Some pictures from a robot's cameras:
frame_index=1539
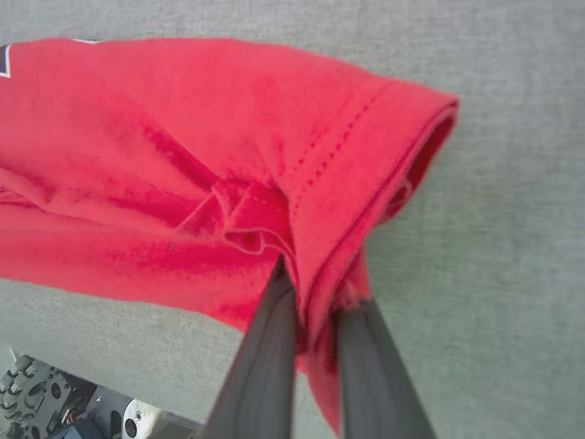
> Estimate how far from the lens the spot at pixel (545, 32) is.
9.4 centimetres
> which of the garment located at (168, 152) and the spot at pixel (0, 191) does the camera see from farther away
the spot at pixel (0, 191)
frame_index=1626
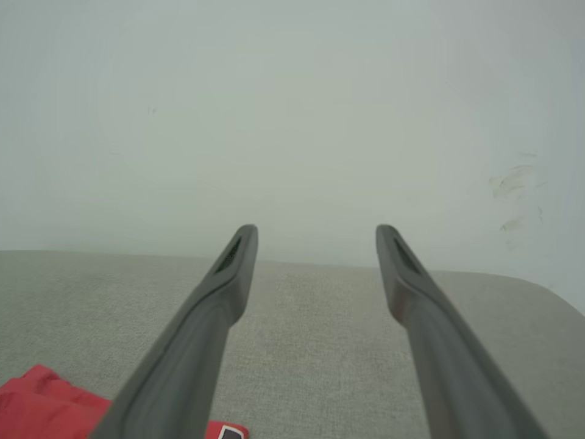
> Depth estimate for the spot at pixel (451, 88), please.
52.0 centimetres
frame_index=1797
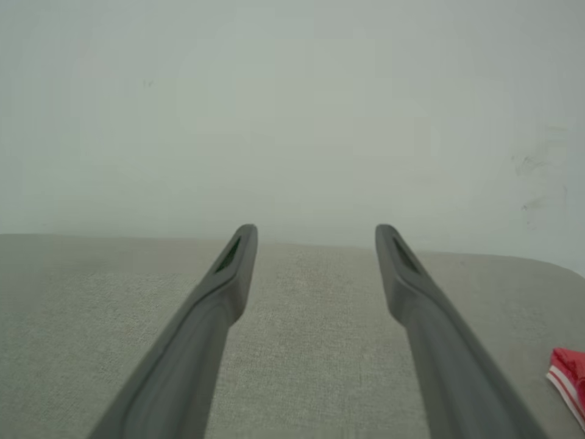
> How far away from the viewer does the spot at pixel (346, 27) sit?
49.1 centimetres
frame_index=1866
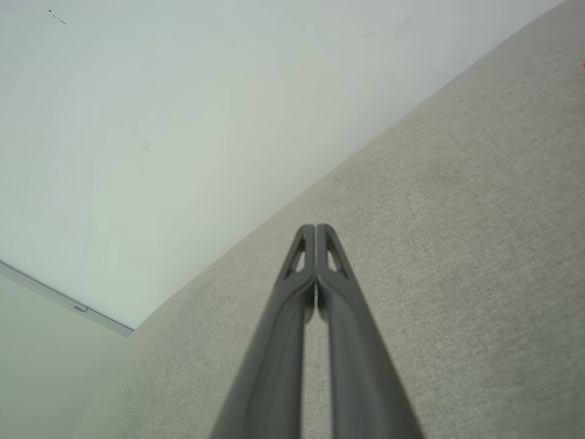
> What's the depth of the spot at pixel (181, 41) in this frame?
55.8 centimetres
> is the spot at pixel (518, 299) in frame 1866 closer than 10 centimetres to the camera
no
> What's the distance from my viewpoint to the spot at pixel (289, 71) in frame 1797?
53.6 centimetres
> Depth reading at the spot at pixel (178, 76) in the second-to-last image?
58.2 centimetres
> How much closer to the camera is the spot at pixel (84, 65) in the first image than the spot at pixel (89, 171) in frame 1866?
58.6 centimetres
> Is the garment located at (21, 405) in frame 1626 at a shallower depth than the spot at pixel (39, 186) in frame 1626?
yes
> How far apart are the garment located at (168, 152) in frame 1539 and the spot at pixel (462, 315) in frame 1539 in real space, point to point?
14.4 centimetres
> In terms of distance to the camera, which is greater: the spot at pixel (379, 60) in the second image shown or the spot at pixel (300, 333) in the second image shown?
the spot at pixel (379, 60) in the second image shown
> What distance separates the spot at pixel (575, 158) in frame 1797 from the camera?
48.9 centimetres
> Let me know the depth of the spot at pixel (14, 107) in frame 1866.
66.5 centimetres
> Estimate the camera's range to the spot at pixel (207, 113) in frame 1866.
63.0 centimetres
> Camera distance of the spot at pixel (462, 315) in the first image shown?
10.9 centimetres
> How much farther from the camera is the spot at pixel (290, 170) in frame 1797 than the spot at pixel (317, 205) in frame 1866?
19.5 centimetres
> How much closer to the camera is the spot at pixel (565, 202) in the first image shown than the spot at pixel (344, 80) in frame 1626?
45.8 centimetres
